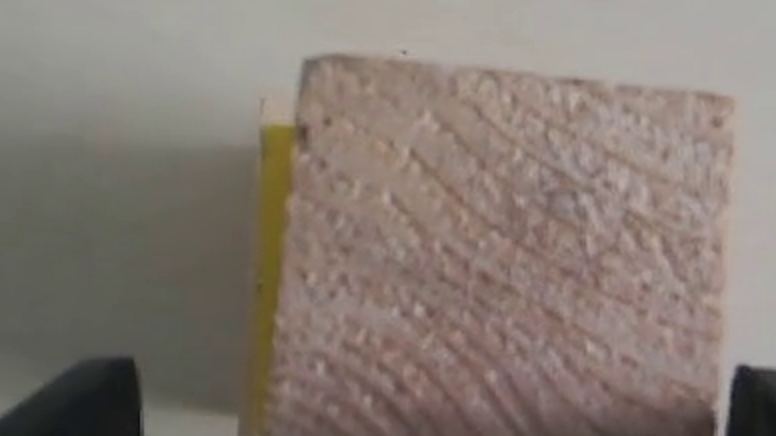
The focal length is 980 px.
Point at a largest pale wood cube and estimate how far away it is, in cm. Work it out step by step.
Location: (499, 337)
Edges: (283, 282), (723, 315)
Span in the image = sqrt((723 - 283)**2 + (315 - 282)**2) = 441 px
Real span ~ 4.8 cm
Depth = focal length * real span / span in the image = 980 * 4.8 / 441 = 10.7 cm
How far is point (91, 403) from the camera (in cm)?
10.2
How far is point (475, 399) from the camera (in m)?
0.105
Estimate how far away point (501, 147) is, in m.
0.108
